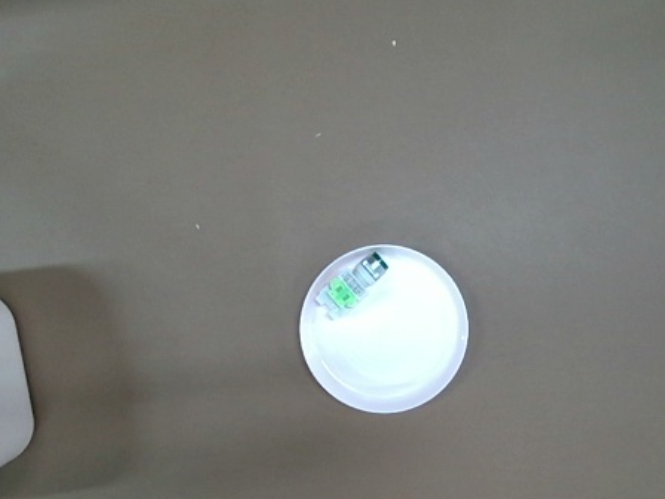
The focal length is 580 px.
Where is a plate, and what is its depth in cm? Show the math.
Position in the image: (389, 355)
Endpoints: (304, 355), (463, 302)
Size in the image = sqrt((463 - 304)^2 + (355 - 302)^2) = 168 px
Actual size ≈ 18.5 cm
Distance = focal length * actual size / size in the image = 580 * 18.5 / 168 = 63.9 cm
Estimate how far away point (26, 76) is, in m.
0.63
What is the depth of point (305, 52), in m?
0.62
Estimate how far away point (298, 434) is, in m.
0.66
